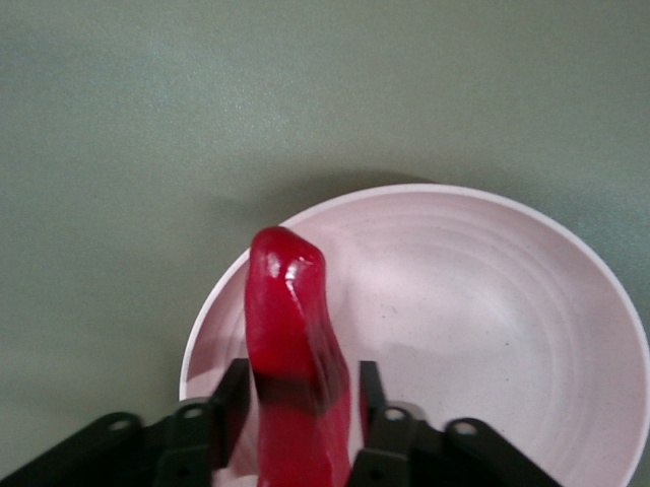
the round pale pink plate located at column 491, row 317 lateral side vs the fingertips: right
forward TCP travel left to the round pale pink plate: 0.7 in
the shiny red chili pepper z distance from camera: 5.3 in
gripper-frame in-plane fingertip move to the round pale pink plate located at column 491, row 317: 3.3 in right; 1.1 in up
